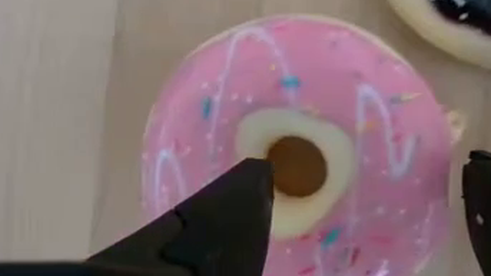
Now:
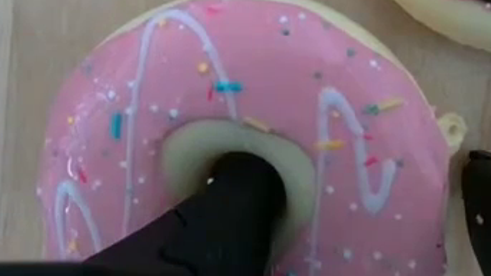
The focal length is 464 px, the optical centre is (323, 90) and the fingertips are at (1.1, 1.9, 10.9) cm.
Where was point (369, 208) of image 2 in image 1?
[396, 174]
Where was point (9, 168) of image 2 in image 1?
[109, 146]
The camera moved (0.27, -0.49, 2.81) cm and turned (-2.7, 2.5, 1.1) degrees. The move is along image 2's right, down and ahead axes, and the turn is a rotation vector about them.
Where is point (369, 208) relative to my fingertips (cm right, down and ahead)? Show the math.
In image 1: (396, 174)
Lens distortion: small
Corrected for the turn = (396, 174) rotated by (2.7, -2.5, -1.1) degrees = (376, 150)
Disparity in y = 150 - 208 = -58 px
Pixels from centre = 150 - 90 = 60 px
Depth = (focal length · move down - pixels from centre · move ahead) / disparity = (464 · (-0.49) - 60 · 2.81) / (-58) = (-227.36 - 168.6) / (-58) = -395.96 / (-58) = 6.8 cm
Right of the camera = (x - centre x) · depth / focal length = (369 - 323) · 6.8 / 464 = 0.7 cm
Down from the camera = (y - centre y) · depth / focal length = (208 - 90) · 6.8 / 464 = 1.7 cm
Offset = (right, down, depth) - fingertips = (0.7, 1.7, 6.8) - (1.1, 1.9, 10.9) = (-0.4, -0.2, -4.1) cm
Between the fingers? maybe
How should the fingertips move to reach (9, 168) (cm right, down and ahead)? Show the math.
In image 1: (109, 146)
Lens distortion: small
Corrected for the turn = (109, 146) rotated by (2.7, -2.5, -1.1) degrees = (86, 129)
Disparity in x = 86 - 9 = 77 px
Pixels from centre = 86 - 323 = -237 px
Depth = (focal length · move right - pixels from centre · move ahead) / disparity = (464 · 0.27 - (-237) · 2.81) / 77 = (125.28 - (-665.97)) / 77 = 791.25 / 77 = 10.3 cm
Right of the camera = (x - centre x) · depth / focal length = (9 - 323) · 10.3 / 464 = -7.0 cm
Down from the camera = (y - centre y) · depth / focal length = (168 - 90) · 10.3 / 464 = 1.7 cm
Offset = (right, down, depth) - fingertips = (-7.0, 1.7, 10.3) - (1.1, 1.9, 10.9) = (-8.1, -0.2, -0.6) cm
Between the fingers? no
